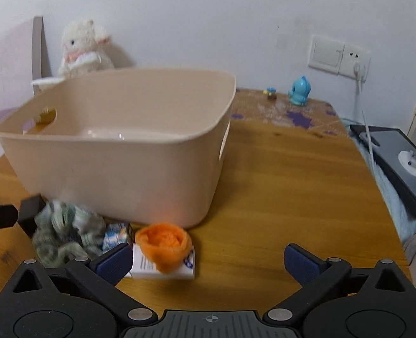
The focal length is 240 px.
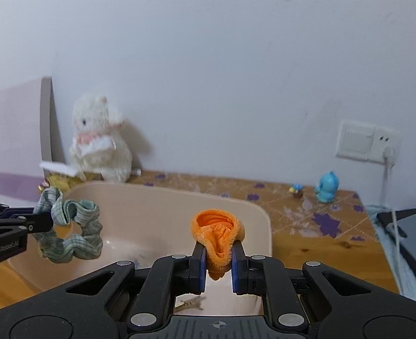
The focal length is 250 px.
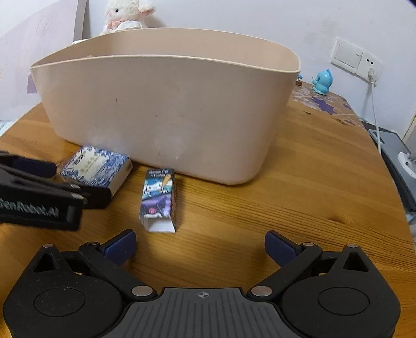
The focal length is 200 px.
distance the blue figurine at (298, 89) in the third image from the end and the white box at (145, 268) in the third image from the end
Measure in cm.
The distance is about 49.2 cm.

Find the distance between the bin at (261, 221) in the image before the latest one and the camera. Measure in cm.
Around 29.3 cm.

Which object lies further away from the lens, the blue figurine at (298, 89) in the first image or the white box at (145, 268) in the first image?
The blue figurine is the more distant one.

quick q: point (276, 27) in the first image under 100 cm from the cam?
yes

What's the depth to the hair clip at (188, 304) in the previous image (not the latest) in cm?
It's roughly 29.0 cm from the lens.

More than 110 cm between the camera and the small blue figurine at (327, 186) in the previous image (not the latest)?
no

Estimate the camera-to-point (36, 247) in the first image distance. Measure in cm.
About 18.3 cm from the camera.

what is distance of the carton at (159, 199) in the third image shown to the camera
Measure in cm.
14.9 cm from the camera.

